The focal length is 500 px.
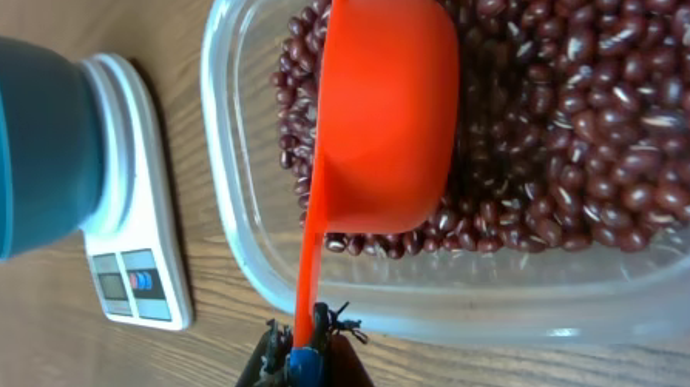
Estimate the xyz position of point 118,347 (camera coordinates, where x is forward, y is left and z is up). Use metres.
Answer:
(0.484, 0.223, -0.151)

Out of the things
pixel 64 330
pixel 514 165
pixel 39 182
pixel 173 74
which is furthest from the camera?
pixel 64 330

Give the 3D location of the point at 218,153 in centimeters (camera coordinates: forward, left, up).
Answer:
(17.6, 4.5, 1.4)

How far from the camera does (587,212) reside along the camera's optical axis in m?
0.13

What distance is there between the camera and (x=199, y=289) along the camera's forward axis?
352mm

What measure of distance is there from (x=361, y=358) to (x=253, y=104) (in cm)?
13.4

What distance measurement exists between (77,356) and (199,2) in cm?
47.3

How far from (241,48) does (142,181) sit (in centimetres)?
20.8

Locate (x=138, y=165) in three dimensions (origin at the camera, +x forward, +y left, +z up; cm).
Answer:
(34.8, 14.7, 2.0)

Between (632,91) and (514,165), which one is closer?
(632,91)

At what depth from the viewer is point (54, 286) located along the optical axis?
629 millimetres

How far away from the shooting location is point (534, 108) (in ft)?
0.43

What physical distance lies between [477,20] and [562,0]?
0.03 m

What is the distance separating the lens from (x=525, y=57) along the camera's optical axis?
13.0cm

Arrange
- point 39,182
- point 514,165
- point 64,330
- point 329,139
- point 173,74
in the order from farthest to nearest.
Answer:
point 64,330
point 173,74
point 39,182
point 514,165
point 329,139

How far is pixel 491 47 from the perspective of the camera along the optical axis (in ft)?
0.44

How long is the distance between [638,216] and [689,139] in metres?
0.02

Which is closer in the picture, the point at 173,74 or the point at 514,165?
the point at 514,165

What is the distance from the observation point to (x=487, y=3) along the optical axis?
132mm

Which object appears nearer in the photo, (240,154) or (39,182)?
(240,154)

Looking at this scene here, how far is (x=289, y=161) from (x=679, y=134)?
0.381ft

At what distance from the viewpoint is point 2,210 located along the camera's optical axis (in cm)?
39.9

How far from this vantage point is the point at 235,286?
0.32m
